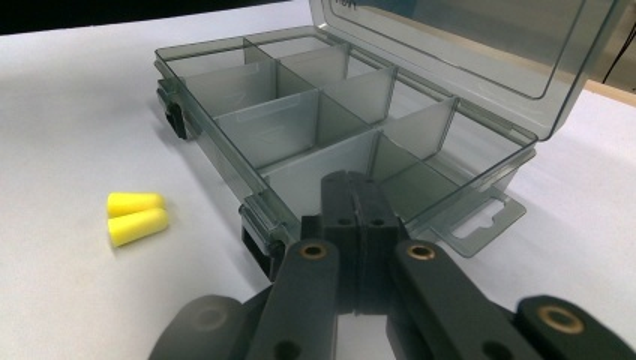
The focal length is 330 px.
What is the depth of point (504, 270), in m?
0.148
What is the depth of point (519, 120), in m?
0.160
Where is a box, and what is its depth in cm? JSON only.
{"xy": [411, 93], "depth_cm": 21.0}
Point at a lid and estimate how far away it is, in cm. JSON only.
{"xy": [506, 51], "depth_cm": 15.3}
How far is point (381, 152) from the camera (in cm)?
15.7
